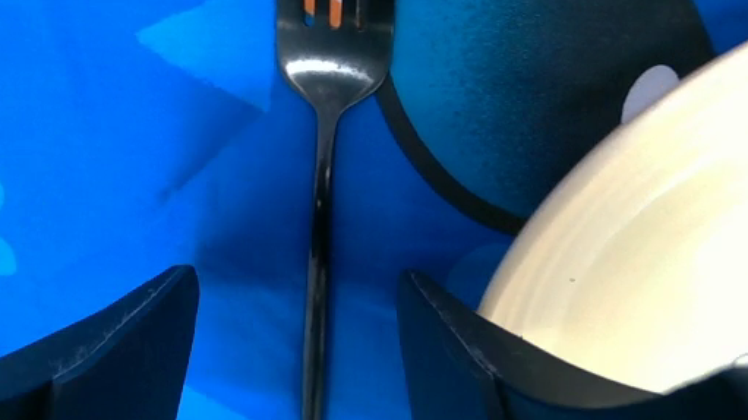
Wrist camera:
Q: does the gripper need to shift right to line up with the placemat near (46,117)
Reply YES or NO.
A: NO
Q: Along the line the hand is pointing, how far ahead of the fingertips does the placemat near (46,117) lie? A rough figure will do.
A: about 3 cm
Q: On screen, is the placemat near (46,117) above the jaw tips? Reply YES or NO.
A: YES
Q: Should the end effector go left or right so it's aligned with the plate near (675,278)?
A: right
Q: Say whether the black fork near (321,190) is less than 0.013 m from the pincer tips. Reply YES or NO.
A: NO
